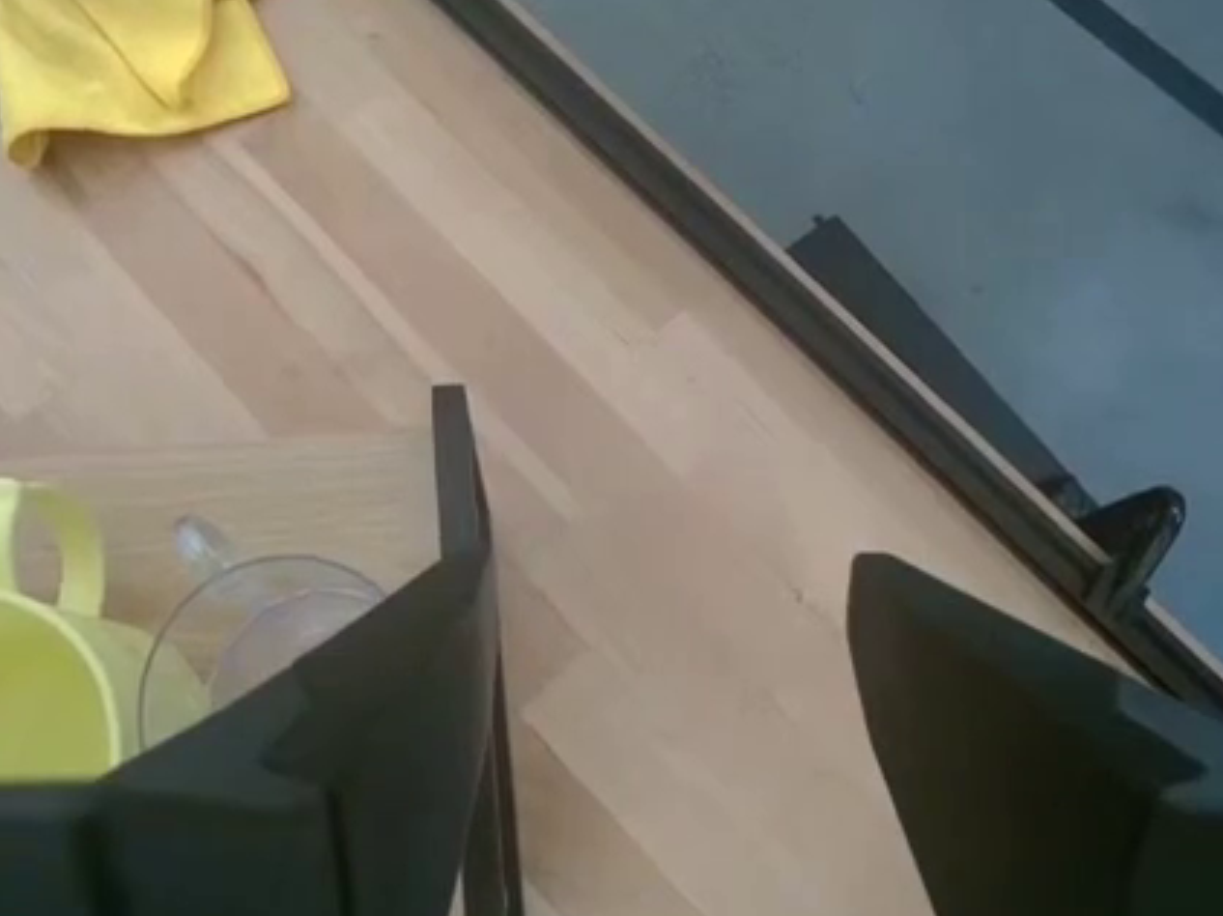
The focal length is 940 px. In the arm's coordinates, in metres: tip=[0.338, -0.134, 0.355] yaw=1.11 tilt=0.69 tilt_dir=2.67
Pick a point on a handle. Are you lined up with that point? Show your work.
Handle: at (4, 497)
Spot straight below the gripper: (601, 740)
Gap right in the picture ≈ -0.167 m
Gap up in the picture ≈ 0.052 m
Picture right, in the arm's axes = (cos(yaw), sin(yaw)) = (cos(1.11), sin(1.11)) = (0.445, 0.896)
Picture up, in the arm's axes = (-sin(yaw), cos(yaw)) = (-0.896, 0.445)
Move = gap right · picture right + gap up · picture up = -0.167 · (0.445, 0.896) + 0.052 · (-0.896, 0.445) = (-0.121, -0.126) m
Goal = tip + move = (0.338, -0.134) + (-0.121, -0.126) = (0.217, -0.260) m
Distance to move = √((-0.121)² + (-0.126)²) = 0.175 m
Lined up (within 0.02 m)? 0.175 ≥ 0.02, so no
